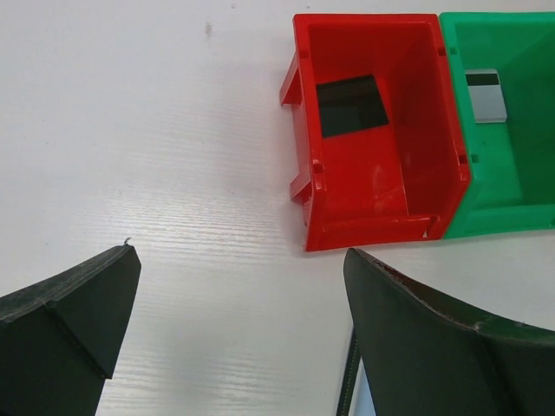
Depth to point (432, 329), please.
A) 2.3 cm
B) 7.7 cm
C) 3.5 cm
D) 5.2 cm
B) 7.7 cm

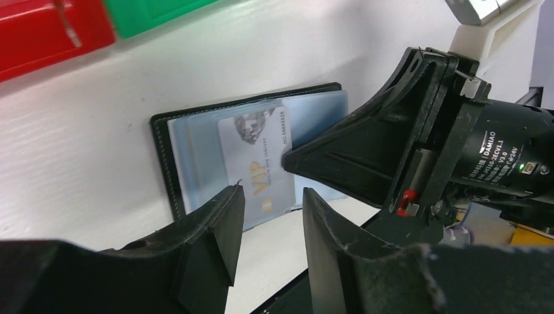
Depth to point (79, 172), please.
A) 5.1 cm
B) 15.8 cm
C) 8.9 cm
B) 15.8 cm

